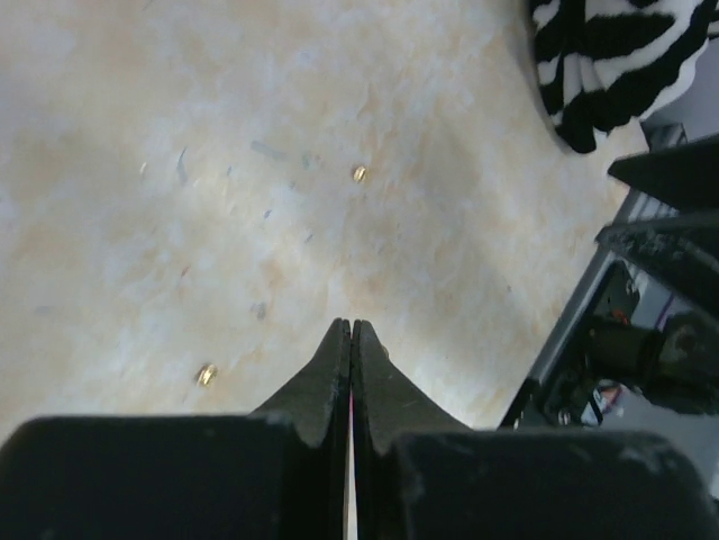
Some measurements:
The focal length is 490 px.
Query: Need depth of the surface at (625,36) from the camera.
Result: 37.3 centimeters, roughly.
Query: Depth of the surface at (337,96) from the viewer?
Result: 32.8 centimeters or so.
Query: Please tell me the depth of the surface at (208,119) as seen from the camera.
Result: I'd estimate 27.9 centimeters.
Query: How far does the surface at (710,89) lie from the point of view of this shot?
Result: Somewhere near 56.2 centimeters.
